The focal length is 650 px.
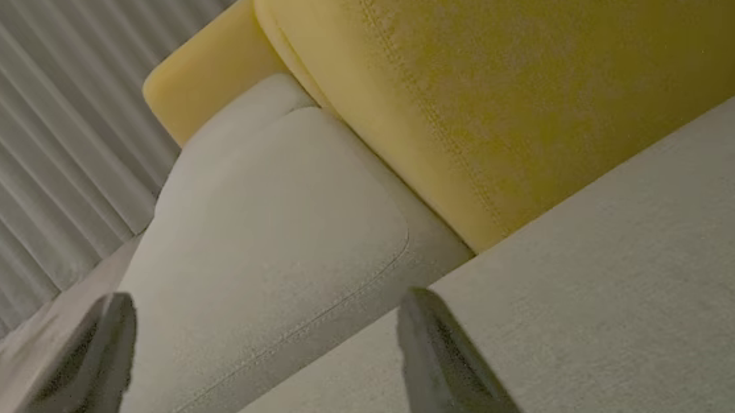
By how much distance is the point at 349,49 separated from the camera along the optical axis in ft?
1.935

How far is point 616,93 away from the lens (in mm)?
561

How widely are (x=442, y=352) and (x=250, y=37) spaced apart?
111.09 inches

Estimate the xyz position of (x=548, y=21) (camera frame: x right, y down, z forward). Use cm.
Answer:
(13.5, -14.0, 53.7)

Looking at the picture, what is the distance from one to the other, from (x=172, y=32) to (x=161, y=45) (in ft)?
0.308

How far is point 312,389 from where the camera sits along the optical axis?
0.439m

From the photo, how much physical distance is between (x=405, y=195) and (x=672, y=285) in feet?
1.569

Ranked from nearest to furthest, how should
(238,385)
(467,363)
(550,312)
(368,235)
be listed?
(467,363)
(550,312)
(238,385)
(368,235)

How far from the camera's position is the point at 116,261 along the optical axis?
351.5cm

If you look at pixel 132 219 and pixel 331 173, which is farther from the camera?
pixel 132 219

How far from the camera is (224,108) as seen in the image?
112.66 inches

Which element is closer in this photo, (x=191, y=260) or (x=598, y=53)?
(x=598, y=53)

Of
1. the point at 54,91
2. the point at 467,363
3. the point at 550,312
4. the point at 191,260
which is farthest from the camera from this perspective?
the point at 54,91

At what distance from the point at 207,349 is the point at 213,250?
253mm

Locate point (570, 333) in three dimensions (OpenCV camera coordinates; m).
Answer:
(0.098, 0.063, 0.336)

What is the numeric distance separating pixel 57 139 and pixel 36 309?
111.2 centimetres

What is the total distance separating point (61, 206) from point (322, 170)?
3.260 metres

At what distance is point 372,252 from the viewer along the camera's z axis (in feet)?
2.203

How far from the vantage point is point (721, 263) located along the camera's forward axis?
0.326 metres

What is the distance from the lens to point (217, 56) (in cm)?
279.7

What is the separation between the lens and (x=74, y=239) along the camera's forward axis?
148.70 inches

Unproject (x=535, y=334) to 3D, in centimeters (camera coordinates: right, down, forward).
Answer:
(8.5, 6.7, 35.0)

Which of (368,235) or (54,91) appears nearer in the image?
(368,235)
